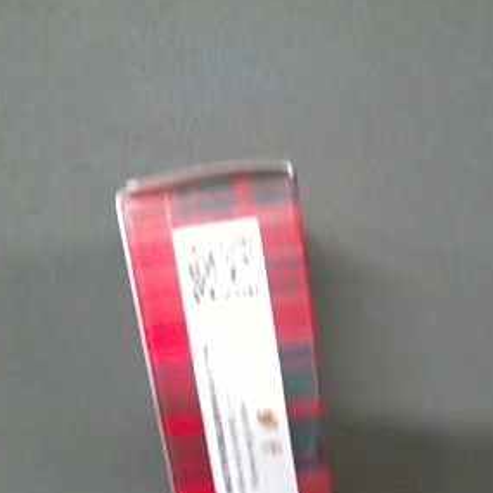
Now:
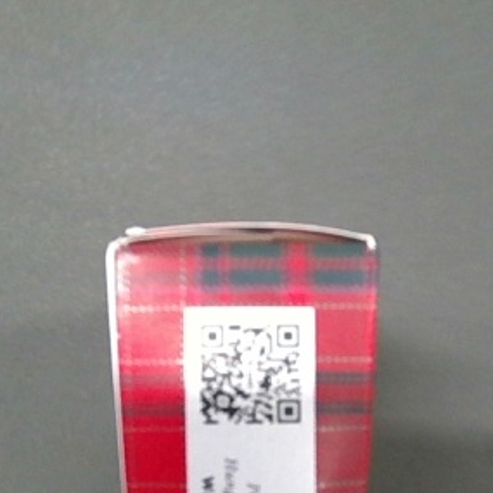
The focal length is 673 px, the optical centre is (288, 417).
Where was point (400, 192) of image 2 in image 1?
[460, 139]
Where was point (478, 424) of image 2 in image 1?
out of view
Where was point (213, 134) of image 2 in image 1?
[291, 80]
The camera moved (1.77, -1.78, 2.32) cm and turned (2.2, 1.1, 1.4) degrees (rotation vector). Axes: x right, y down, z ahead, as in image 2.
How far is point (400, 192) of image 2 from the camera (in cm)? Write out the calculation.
Match in image 1: (460, 139)
Lens distortion: small
Without the rotation = (460, 139) rotated by (-2.2, -1.1, -1.4) degrees = (437, 166)
Parallax in x = 437 - 400 = 37 px
Pixels from centre = 437 - 288 = 149 px
Depth = (focal length × move right - pixels from centre × move ahead) / parallax = (673 × 1.77 - 149 × 2.32) / 37 = (1191.21 - 345.68) / 37 = 845.53 / 37 = 22.9 cm
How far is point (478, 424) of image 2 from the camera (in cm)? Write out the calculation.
Match in image 1: out of view, so can't triangulate
Depth by eye ≈ 23.5 cm
